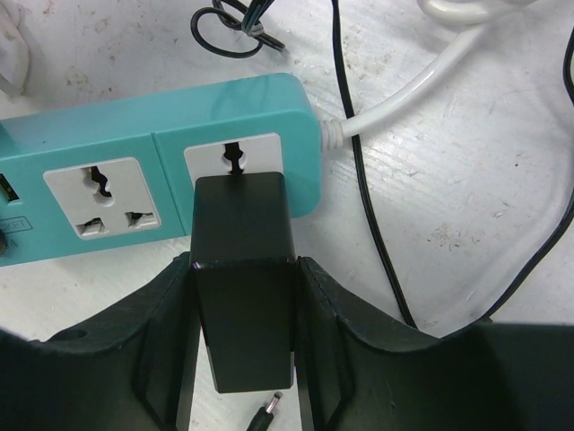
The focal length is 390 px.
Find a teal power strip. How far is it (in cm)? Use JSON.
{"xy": [15, 159], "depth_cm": 12.8}
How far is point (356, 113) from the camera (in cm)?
17.3
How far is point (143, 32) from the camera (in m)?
0.203
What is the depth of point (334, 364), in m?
0.071
